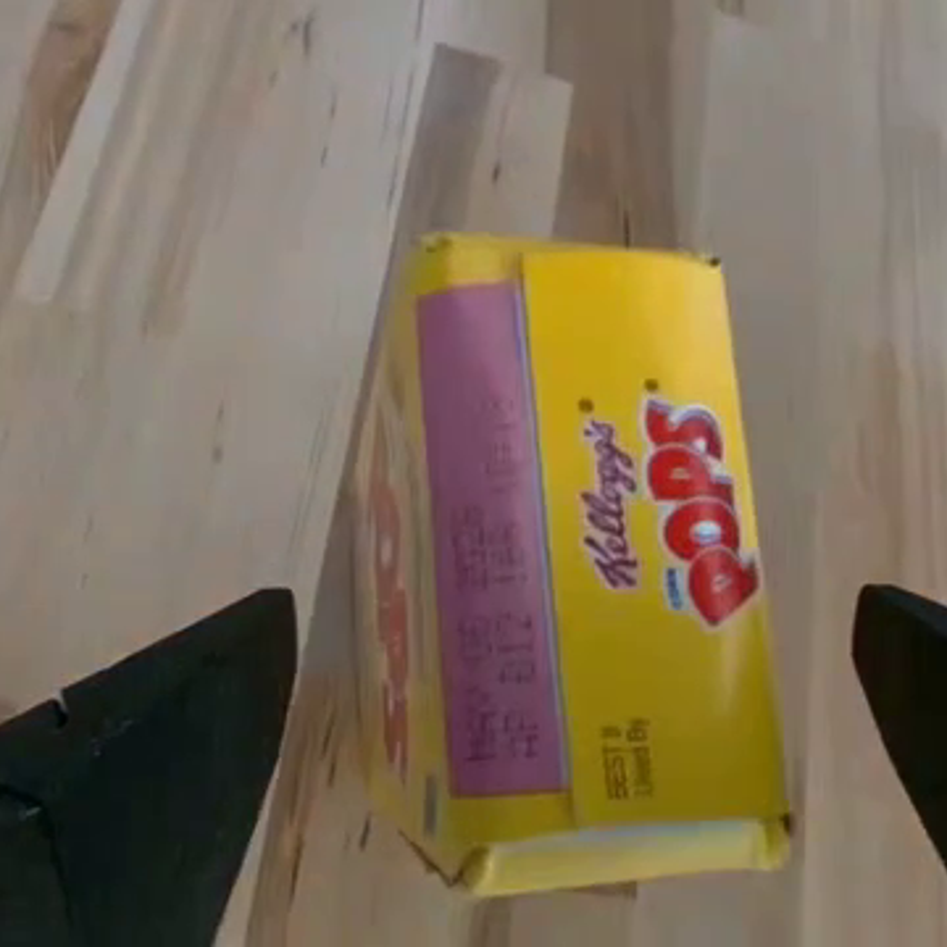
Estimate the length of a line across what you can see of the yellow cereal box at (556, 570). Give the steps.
Physical size ≈ 7.0 cm
Endpoints: (526, 237), (585, 887)
Apparent size = √((585 - 526)² + (887 - 237)²) = 653 px
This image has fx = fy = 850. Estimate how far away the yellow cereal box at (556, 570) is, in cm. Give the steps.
Distance = focal length × physical size / apparent size = 850 × 7.0 / 653 = 9.1 cm
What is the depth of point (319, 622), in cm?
20.5
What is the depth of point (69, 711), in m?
0.072
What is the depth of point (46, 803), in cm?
5.9
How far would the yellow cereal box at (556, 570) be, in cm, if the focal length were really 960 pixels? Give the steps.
Distance = focal length × physical size / apparent size = 960 × 7.0 / 653 = 10.3 cm
